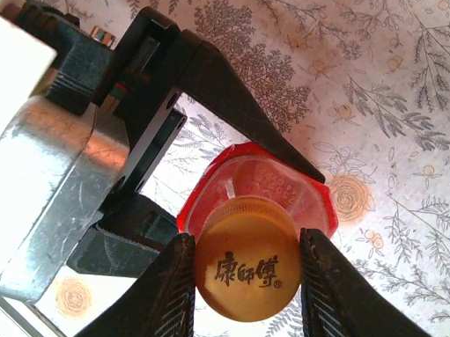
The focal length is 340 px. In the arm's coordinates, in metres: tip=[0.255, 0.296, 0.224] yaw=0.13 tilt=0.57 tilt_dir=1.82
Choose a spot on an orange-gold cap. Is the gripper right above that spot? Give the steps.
Orange-gold cap: pixel (248, 251)
Spot straight below the gripper: (246, 248)
Offset right in the image ≈ 0.001 m
Offset up in the image ≈ 0.000 m
Image right, in the arm's axes = (cos(yaw), sin(yaw)) = (cos(0.13), sin(0.13)) = (0.992, 0.130)
Image up, in the arm's axes = (-sin(yaw), cos(yaw)) = (-0.130, 0.992)
Move = offset right * image right + offset up * image up = 0.001 * (0.992, 0.130) + 0.000 * (-0.130, 0.992) = (0.001, 0.000) m
Target = tip + move = (0.255, 0.296) + (0.001, 0.000) = (0.256, 0.296) m
Distance to move = sqrt(0.001^2 + 0.000^2) = 0.001 m
Lined up (within 0.02 m)? 0.001 < 0.02, so yes
